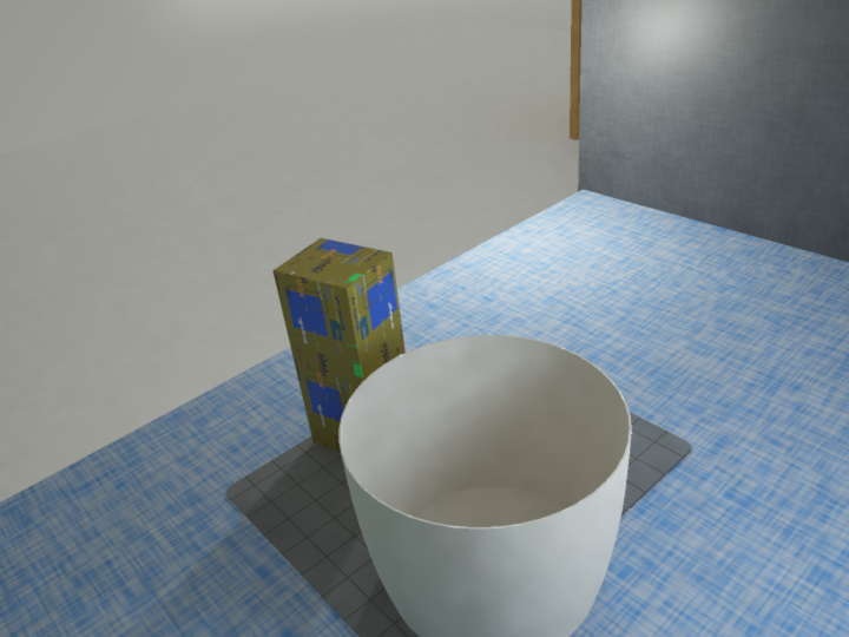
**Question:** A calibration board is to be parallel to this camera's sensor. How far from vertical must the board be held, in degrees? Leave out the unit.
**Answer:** 32

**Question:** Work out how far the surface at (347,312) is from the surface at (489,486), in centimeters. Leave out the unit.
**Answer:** 25

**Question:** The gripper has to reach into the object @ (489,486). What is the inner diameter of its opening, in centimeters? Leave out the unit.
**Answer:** 24

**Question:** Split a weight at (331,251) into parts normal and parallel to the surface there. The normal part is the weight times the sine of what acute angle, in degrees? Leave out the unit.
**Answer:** 90

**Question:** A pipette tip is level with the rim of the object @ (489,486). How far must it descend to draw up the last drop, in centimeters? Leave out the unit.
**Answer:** 18

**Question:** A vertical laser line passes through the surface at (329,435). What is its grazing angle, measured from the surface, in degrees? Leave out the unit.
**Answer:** 0

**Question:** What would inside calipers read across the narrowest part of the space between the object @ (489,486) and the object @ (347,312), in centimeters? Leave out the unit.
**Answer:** 7

